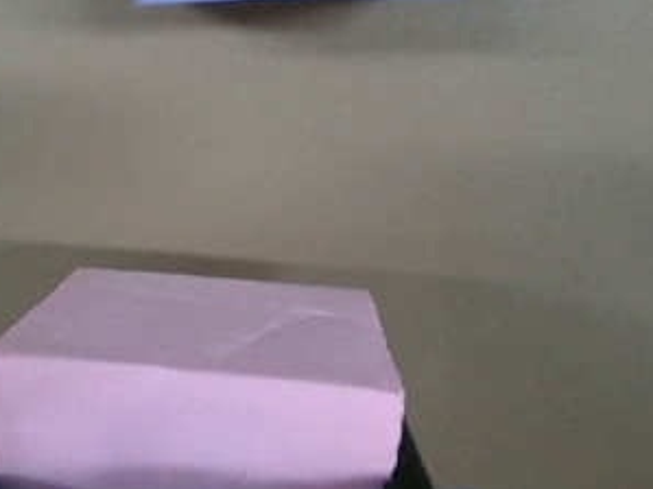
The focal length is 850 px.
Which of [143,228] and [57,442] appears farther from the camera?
[143,228]

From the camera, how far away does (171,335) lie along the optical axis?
0.434 ft

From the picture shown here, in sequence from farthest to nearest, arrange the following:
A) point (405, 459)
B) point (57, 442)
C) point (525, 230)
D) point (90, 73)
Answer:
point (525, 230) > point (90, 73) > point (405, 459) > point (57, 442)

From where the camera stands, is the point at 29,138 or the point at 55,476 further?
the point at 29,138

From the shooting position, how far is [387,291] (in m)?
0.229

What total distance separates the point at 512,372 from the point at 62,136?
0.136 meters

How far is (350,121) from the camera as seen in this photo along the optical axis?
0.213m

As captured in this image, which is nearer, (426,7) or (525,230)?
(426,7)

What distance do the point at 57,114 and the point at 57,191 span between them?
0.065 ft

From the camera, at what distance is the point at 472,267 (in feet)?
0.756

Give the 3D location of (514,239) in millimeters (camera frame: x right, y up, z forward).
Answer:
(49, 2, 229)

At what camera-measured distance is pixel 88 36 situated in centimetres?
20.0

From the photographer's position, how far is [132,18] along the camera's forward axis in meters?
0.199

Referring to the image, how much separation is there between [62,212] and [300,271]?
6.3cm

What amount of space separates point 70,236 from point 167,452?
11.0 centimetres

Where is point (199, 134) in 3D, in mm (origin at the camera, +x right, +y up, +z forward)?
(-32, 28, 209)

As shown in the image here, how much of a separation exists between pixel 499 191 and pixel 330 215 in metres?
0.044

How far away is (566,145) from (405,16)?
2.15 inches

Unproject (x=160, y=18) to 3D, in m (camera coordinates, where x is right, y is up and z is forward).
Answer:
(-0.041, 0.055, 0.200)

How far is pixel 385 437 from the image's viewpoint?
0.402ft

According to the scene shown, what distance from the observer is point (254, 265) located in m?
0.222

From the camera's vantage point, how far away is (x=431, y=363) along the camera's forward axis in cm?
23.8

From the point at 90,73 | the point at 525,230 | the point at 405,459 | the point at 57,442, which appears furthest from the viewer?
the point at 525,230
